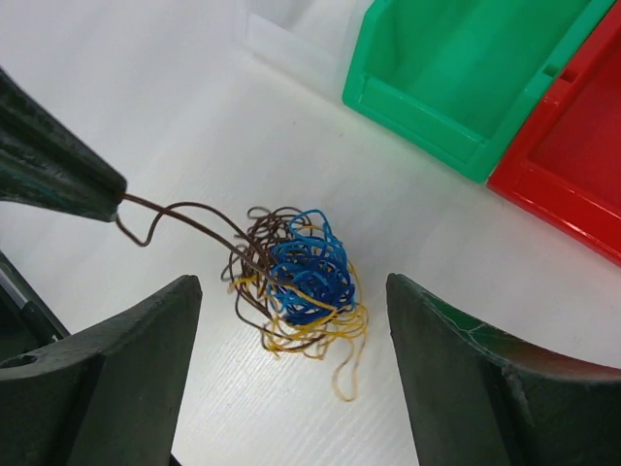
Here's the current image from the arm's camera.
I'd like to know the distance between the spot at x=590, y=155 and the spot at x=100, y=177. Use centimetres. My estimate is 30.8 centimetres.
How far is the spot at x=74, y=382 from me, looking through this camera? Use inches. I'd estimate 2.5 inches.
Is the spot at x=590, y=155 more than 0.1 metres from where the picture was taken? Yes
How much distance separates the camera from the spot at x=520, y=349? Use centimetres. The camera is 8.2 centimetres from the spot at x=520, y=349.
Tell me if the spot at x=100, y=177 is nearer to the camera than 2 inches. No
